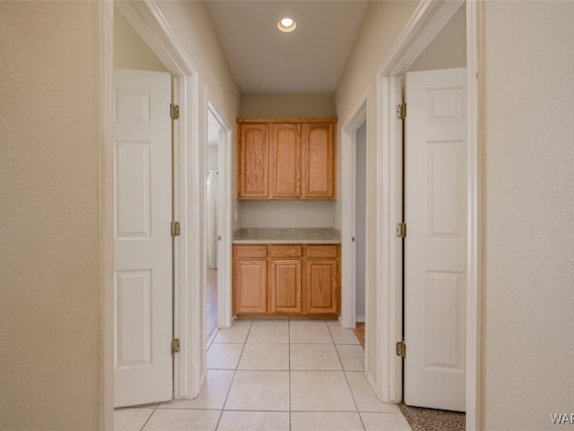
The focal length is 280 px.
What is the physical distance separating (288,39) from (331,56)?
515 millimetres

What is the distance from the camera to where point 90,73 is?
0.87 meters

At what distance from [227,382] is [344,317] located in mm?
1538

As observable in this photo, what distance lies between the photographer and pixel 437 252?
1.76 meters

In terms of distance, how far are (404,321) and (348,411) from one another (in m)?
0.66

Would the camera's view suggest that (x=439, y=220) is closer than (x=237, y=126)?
Yes

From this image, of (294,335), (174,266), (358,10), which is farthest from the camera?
(294,335)

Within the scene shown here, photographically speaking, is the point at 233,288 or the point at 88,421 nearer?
the point at 88,421

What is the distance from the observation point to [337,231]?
3.49 m

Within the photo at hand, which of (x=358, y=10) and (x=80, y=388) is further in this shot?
(x=358, y=10)

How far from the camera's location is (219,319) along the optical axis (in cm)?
311

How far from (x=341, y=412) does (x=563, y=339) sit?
4.81 ft

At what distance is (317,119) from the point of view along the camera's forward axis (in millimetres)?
3533

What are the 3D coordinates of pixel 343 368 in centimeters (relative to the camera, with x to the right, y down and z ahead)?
(45, 122, 227)

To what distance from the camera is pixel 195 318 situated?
6.10 ft

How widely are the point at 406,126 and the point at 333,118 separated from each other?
6.07 feet

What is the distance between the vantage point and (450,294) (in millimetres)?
1757

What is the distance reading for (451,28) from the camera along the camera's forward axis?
1.76 meters

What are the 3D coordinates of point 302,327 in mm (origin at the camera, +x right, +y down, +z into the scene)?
(173, 1233, 3141)

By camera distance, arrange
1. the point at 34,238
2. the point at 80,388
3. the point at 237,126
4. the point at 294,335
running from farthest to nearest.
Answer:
the point at 237,126 > the point at 294,335 > the point at 80,388 > the point at 34,238

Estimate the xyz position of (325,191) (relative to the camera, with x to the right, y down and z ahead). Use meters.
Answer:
(0.49, -0.30, 3.58)

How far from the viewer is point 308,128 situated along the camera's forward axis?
140 inches

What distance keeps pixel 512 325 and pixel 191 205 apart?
1.67 m
